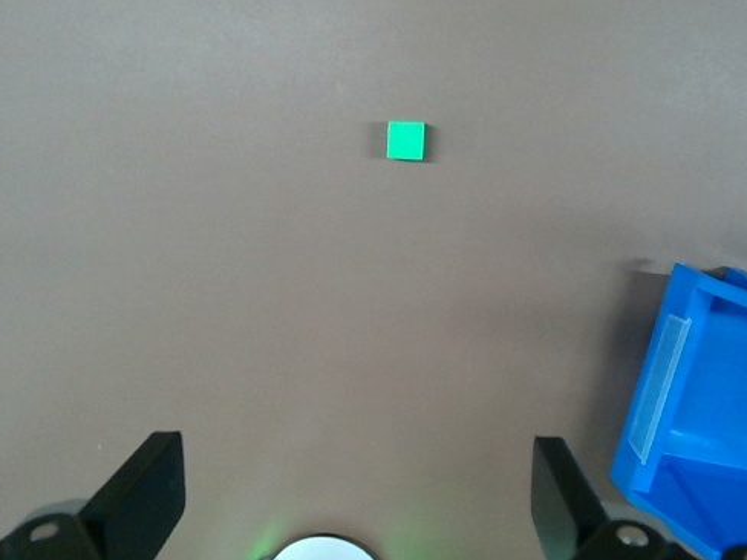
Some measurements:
The green cube: how far in front of the fingers, along the direction the hand points (meters)? Number only.

0.403

Looking at the image, is the green cube situated on the gripper's left or right?

right

